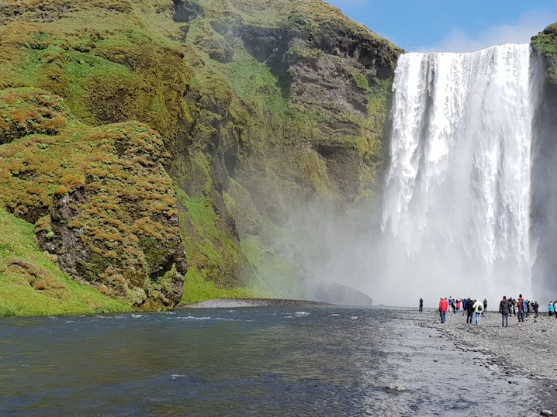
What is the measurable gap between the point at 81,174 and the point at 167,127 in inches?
752

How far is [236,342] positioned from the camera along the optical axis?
26519mm

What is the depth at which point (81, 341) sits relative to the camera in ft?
82.6

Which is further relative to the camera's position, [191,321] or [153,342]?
[191,321]

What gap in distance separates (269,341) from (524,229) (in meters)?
57.9

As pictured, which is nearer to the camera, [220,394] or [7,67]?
[220,394]

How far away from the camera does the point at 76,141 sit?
5101 centimetres

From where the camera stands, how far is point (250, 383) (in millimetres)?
16791

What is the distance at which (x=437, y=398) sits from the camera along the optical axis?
600 inches

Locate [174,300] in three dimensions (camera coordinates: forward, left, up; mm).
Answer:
(50024, 8207, -7347)

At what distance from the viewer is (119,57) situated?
208 feet

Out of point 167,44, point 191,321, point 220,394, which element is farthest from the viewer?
point 167,44

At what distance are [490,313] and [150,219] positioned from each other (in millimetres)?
34097

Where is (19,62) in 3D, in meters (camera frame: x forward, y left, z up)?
(59.09, 24.40, 13.96)

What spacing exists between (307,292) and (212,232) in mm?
17404

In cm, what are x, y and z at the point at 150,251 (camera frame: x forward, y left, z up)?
(4810, 976, -327)

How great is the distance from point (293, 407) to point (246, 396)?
4.96 ft

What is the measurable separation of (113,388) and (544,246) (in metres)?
68.6

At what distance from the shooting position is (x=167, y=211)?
50022mm

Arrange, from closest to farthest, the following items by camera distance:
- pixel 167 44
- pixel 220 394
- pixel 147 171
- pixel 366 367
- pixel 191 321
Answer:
pixel 220 394 < pixel 366 367 < pixel 191 321 < pixel 147 171 < pixel 167 44

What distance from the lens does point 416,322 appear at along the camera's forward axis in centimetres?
4472

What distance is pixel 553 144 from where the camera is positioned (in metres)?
74.4

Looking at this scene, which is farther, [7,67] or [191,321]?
[7,67]
